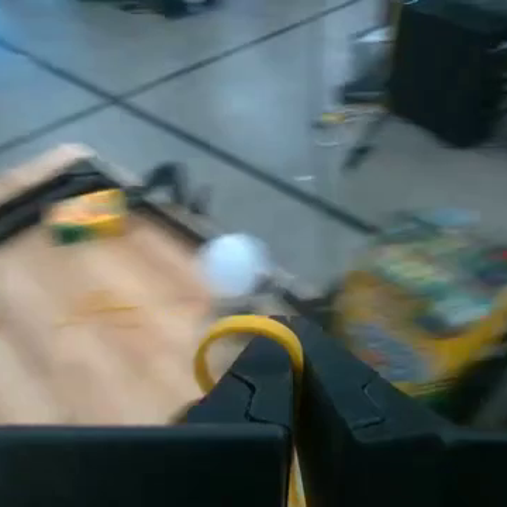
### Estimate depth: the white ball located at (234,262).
The camera is 0.405 m from the white ball located at (234,262).

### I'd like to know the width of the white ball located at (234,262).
0.062 m

